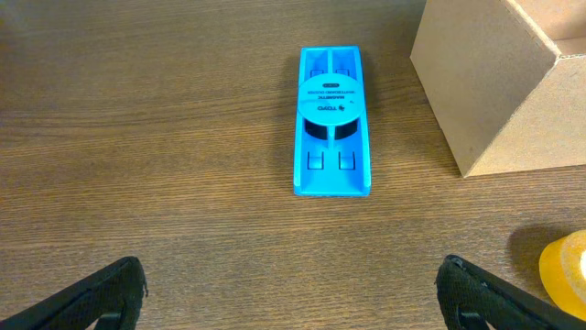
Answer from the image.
The tape roll at (562, 260), left or right of the fingertips, and how much (cm)? Positive means left.
=> -15
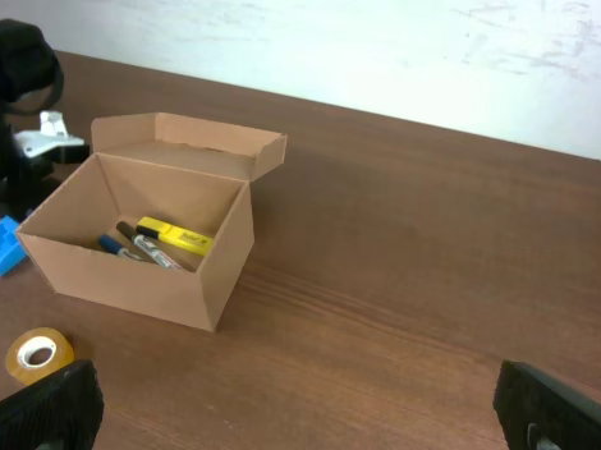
The tape roll at (40, 353), left or right of the fingertips, and how much (cm)? Positive means left.
=> +27
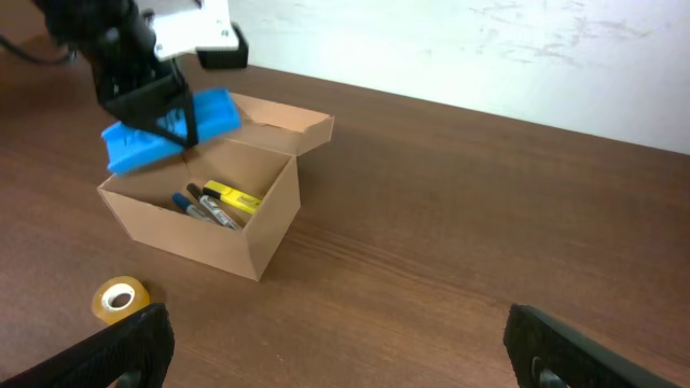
The tape roll at (121, 298), left or right of the fingertips, and how much (cm)? Count left as positive.
=> +27
